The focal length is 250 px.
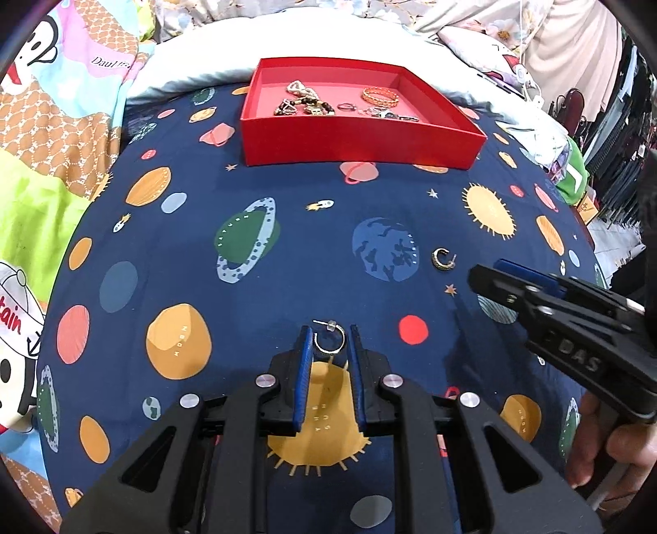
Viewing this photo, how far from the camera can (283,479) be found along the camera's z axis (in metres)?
0.098

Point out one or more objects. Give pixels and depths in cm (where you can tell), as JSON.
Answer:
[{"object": "bedspread", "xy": [246, 173], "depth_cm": 20.4}, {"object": "gold woven bangle", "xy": [380, 97]}, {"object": "silver hoop earring", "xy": [329, 343]}]

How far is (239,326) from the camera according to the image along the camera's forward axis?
0.140 metres

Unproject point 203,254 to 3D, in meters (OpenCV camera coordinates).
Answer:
(-0.087, -0.009, 0.160)

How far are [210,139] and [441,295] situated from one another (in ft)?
0.888

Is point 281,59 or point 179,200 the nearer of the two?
point 179,200

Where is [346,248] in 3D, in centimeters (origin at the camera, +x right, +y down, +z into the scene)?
(1.2, -1.3, 17.5)

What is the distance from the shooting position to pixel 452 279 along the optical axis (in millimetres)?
171

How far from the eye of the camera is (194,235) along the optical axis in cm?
16.7

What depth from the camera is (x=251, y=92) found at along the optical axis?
0.204m

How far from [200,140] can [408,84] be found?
326mm

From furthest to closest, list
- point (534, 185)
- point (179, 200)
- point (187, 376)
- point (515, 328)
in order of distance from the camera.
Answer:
point (534, 185) → point (179, 200) → point (515, 328) → point (187, 376)

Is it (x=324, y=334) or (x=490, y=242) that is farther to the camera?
(x=490, y=242)

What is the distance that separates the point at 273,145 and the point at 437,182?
158 millimetres

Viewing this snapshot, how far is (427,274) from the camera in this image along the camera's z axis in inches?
6.74

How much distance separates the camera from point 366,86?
1.123 feet

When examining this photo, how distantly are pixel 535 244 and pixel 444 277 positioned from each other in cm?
14.4

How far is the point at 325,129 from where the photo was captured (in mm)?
185
